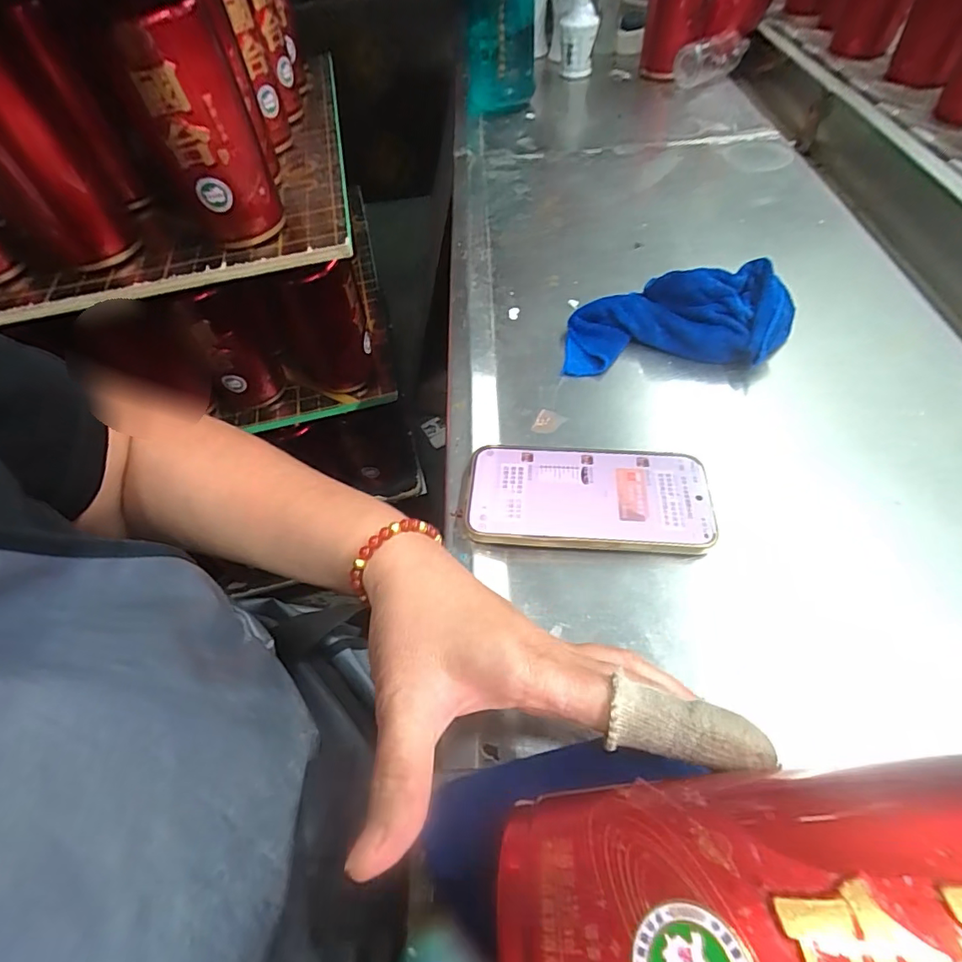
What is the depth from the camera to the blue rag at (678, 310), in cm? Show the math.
Edges: (564, 342), (795, 307)
Physical span across the view ≈ 19.5 cm
Apparent span = √((795 − 564)² + (342 − 307)²) = 234 px
Focal length ≈ 510 px
Depth = focal length × physical span ÷ apparent span = 510 × 19.5 ÷ 234 = 42.5 cm
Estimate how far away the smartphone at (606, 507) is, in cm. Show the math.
Edges: (466, 499), (714, 510)
Physical span across the view ≈ 16.7 cm
Apparent span = √((714 − 466)² + (510 − 499)²) = 248 px
Depth = focal length × physical span ÷ apparent span = 510 × 16.7 ÷ 248 = 34.3 cm
